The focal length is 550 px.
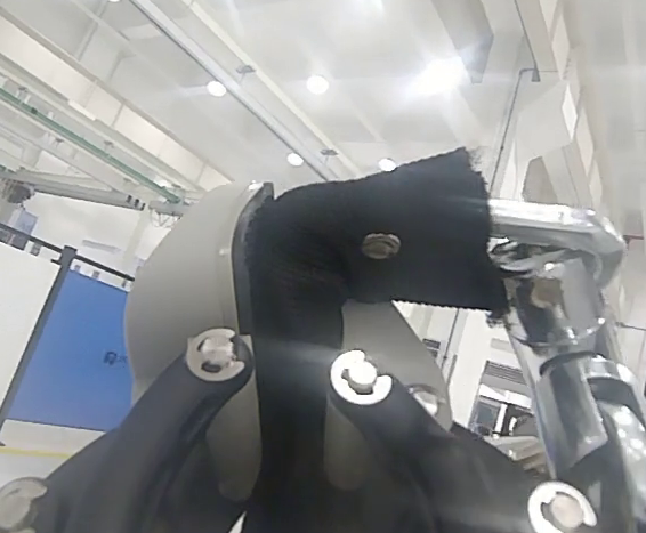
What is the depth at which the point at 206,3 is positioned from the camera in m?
6.377

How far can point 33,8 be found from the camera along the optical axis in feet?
20.877

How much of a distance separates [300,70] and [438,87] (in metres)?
2.210

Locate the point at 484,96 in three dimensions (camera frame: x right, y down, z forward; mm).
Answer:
(2401, -2527, 8091)

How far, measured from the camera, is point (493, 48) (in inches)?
313.21

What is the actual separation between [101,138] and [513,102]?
6.115m

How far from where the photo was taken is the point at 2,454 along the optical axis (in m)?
2.939

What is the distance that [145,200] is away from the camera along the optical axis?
863.6 cm

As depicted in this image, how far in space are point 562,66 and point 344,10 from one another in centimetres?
321.9

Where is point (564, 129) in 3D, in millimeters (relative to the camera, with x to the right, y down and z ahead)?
(3390, -1923, 7687)

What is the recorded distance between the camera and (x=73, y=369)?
3296mm

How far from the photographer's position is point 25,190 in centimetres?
839.6

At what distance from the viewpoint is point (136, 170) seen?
840.8 cm
